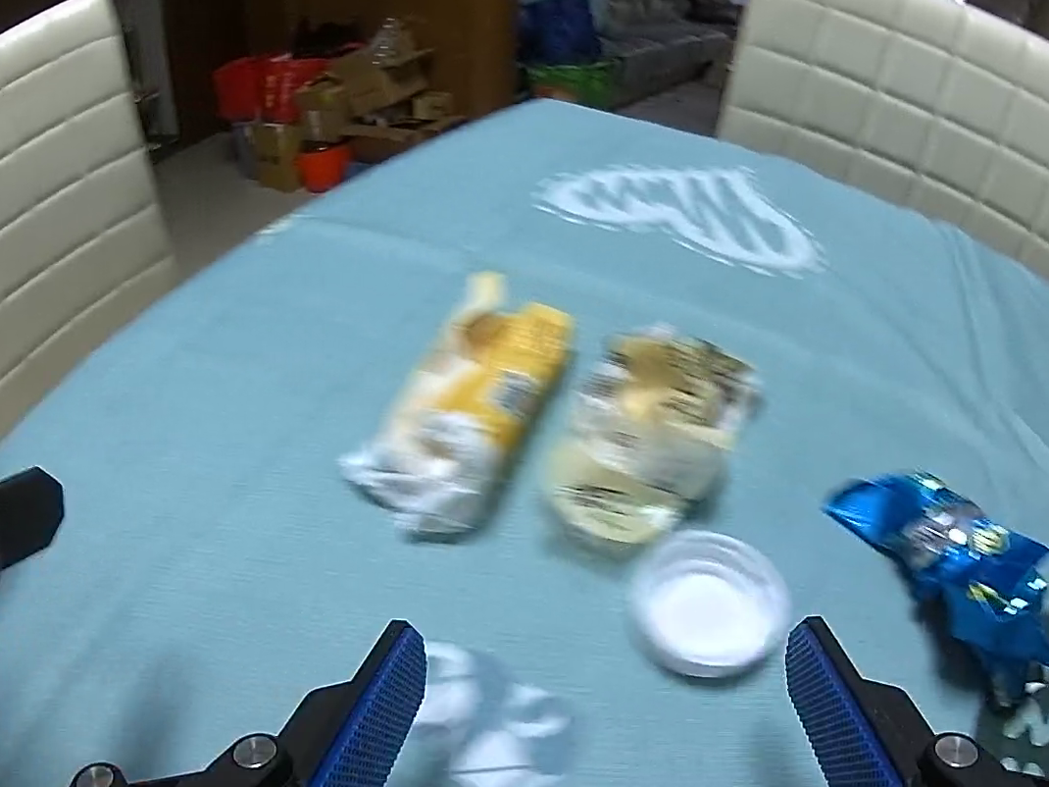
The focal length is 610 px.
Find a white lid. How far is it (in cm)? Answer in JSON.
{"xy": [708, 603], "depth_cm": 16.0}
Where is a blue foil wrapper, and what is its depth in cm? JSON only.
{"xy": [959, 554], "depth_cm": 15.3}
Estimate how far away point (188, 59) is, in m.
2.034
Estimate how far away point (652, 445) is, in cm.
17.0
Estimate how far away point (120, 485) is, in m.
0.166
